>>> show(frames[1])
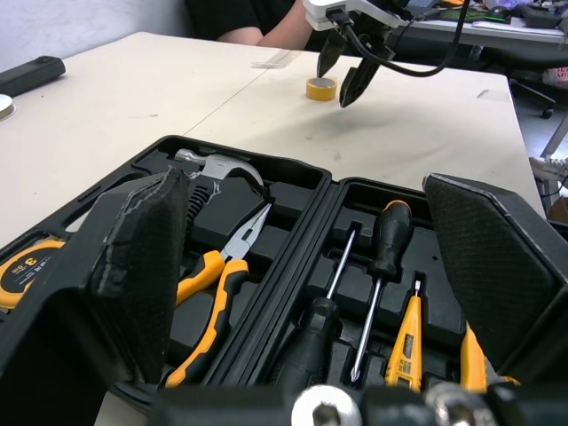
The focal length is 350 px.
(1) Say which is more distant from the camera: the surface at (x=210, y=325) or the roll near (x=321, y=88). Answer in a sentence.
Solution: The roll near (x=321, y=88) is further away.
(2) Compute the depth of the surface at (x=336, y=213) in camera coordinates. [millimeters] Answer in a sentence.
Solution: The depth is 288 millimetres.
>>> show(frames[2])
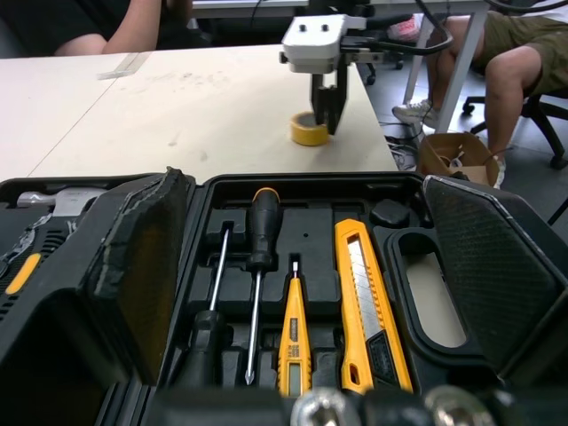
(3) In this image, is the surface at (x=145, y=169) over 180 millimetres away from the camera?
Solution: yep
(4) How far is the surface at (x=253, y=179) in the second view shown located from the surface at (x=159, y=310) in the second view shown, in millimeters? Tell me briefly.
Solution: approx 239 millimetres
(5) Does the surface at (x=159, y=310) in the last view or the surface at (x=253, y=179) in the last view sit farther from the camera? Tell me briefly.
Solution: Farther: the surface at (x=253, y=179) in the last view
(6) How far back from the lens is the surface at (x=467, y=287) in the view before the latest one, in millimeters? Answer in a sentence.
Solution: It's about 79 millimetres away.
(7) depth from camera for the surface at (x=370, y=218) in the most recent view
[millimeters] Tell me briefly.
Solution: About 287 millimetres from the camera.
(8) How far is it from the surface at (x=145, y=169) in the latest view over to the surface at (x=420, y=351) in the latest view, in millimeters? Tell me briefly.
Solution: About 334 millimetres apart.
